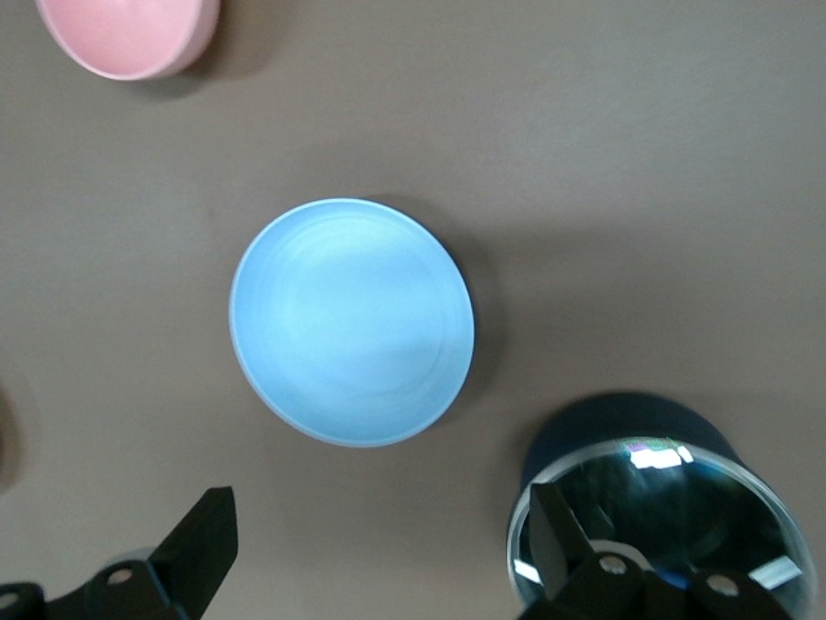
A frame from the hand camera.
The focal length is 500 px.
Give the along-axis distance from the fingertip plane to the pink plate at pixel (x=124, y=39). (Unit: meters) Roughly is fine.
about 0.26 m

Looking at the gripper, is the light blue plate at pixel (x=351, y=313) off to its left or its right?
left

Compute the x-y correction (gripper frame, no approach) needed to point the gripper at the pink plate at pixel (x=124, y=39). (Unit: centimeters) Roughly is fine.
left: 22 cm; up: 25 cm

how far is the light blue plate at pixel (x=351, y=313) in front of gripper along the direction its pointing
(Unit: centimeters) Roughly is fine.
about 26 cm

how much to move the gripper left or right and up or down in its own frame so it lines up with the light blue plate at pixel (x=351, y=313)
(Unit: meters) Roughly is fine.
left: 0.04 m; up: 0.03 m

